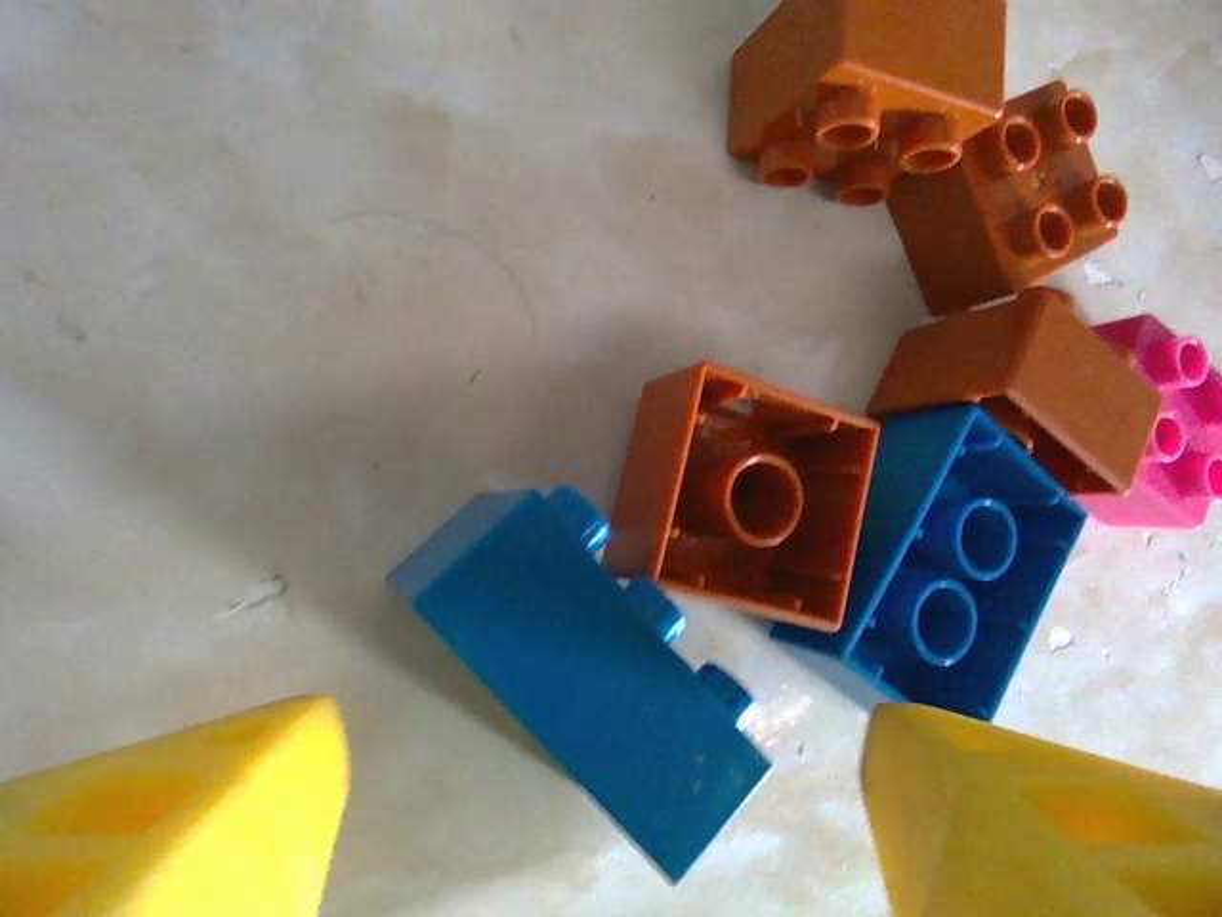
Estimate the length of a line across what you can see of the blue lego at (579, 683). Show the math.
Physical span ≈ 2.3 cm
Edges: (529, 731), (668, 600)
Span in pixels = √((668 − 529)² + (731 − 600)²) = 191 px
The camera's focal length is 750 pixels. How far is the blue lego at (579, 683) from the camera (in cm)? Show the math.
Distance = focal length × physical span / span in pixels = 750 × 2.3 / 191 = 9.0 cm
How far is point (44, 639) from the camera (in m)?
0.095
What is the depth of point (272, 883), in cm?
7.6
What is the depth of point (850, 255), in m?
0.142
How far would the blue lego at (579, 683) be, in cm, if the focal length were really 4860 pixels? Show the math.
Distance = focal length × physical span / span in pixels = 4860 × 2.3 / 191 = 58.5 cm
